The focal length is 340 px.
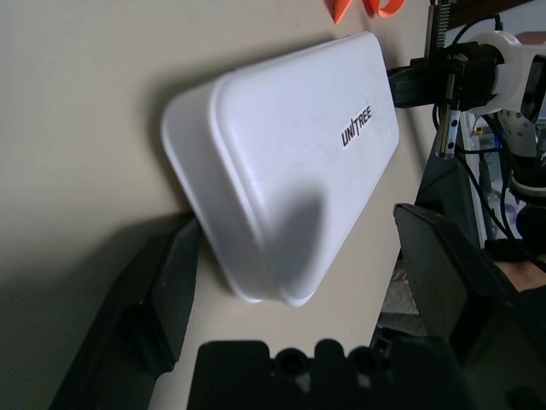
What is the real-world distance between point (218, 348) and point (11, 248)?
61 mm

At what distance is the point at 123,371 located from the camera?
0.236ft

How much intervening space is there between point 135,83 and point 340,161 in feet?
0.320

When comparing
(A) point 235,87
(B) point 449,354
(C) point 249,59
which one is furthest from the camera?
(C) point 249,59

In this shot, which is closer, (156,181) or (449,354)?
(449,354)

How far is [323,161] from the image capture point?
0.151 m

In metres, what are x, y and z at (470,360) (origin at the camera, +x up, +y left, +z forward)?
(-0.037, -0.047, 0.080)

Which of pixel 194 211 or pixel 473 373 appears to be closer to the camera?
pixel 473 373

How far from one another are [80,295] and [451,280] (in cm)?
10.1

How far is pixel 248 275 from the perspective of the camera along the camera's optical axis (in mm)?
127

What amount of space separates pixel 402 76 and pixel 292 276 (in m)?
0.242

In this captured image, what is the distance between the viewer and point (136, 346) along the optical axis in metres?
0.077

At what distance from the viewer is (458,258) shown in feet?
0.277

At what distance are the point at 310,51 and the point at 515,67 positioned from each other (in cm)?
22.2

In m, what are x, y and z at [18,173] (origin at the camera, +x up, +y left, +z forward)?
(0.009, 0.065, 0.085)

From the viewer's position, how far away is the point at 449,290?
8.4cm

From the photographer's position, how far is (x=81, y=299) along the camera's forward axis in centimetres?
9.7

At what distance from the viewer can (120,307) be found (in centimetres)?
7.4

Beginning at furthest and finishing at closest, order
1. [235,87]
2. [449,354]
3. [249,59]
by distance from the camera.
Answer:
[249,59], [235,87], [449,354]

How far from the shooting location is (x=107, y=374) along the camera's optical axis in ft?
0.215

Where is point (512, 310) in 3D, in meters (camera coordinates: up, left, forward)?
(-0.021, -0.049, 0.069)

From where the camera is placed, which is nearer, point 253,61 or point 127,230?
point 127,230

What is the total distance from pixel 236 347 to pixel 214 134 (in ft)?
0.208
